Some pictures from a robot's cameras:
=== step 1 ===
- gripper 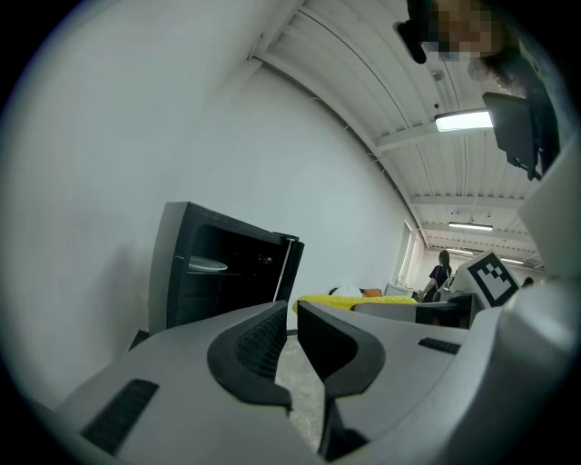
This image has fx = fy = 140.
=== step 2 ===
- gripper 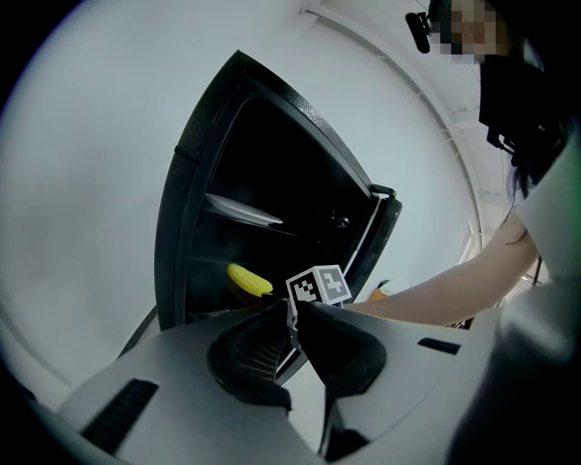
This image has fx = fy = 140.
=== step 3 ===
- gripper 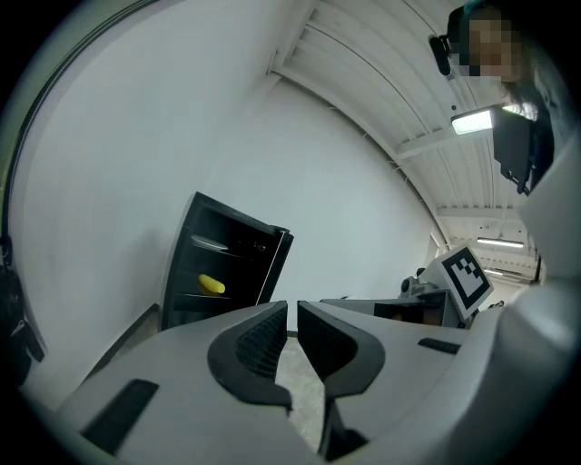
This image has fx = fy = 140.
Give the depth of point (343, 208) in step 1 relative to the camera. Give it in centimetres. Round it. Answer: approx. 155 cm
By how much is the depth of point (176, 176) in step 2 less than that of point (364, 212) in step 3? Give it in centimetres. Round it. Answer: 144 cm
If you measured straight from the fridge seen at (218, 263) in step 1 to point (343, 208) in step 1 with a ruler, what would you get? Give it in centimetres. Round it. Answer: approx. 148 cm
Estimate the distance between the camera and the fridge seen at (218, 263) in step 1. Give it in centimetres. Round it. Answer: approx. 44 cm
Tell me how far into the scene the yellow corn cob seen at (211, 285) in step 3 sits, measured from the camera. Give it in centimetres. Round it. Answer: approx. 55 cm
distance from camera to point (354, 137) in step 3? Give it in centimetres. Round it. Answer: approx. 145 cm
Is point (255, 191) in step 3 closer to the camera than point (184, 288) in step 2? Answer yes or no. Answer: no
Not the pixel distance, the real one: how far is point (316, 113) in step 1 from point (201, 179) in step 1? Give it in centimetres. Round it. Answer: approx. 142 cm
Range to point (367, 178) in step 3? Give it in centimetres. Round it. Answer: approx. 153 cm
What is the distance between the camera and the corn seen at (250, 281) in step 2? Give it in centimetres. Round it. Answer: approx. 35 cm
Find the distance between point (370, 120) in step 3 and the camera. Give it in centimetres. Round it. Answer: approx. 133 cm
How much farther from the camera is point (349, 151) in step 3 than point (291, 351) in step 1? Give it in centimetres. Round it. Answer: 27 cm
